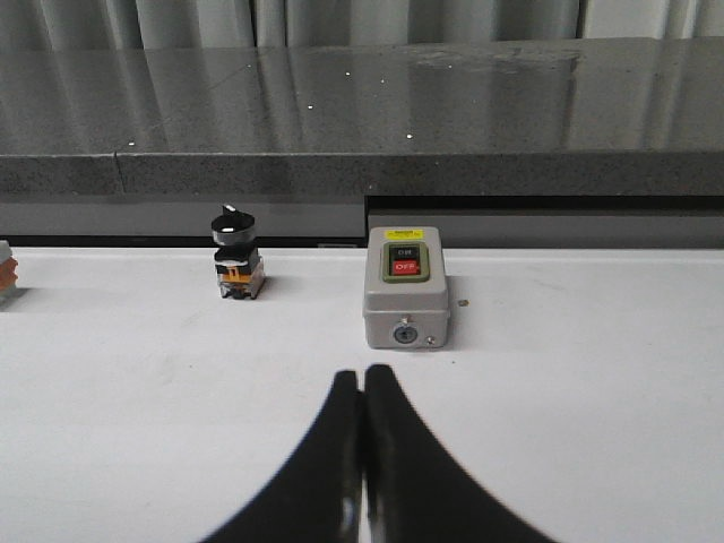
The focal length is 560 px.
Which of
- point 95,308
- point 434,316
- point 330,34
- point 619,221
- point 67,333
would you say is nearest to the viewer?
point 434,316

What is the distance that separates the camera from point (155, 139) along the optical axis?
0.534 m

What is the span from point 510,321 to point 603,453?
127mm

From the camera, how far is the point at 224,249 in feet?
1.452

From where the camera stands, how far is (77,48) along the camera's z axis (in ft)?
3.647

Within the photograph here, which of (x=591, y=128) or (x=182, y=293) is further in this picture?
(x=591, y=128)

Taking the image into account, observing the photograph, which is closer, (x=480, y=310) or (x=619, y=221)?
(x=480, y=310)

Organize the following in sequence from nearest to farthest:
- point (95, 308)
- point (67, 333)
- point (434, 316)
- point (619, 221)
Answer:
point (434, 316), point (67, 333), point (95, 308), point (619, 221)

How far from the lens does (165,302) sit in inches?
18.15

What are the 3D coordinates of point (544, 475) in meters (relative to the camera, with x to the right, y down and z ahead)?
(0.100, 0.116, 0.301)

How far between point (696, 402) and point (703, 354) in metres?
0.053

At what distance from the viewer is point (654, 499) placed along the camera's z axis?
0.285 m

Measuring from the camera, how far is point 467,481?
0.241 ft

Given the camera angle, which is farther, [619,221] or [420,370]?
[619,221]

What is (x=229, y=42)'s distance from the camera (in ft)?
3.444

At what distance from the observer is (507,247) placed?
1.722ft

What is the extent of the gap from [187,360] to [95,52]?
0.826m

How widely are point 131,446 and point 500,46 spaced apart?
2.768 feet

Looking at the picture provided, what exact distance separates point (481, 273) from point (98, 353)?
310mm

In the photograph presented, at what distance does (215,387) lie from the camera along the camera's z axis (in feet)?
1.217

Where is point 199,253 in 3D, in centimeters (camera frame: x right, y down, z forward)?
(-15.1, -0.4, 53.3)

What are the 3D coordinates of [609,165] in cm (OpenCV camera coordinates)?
(20.5, -7.6, 46.0)

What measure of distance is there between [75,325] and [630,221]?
0.476m
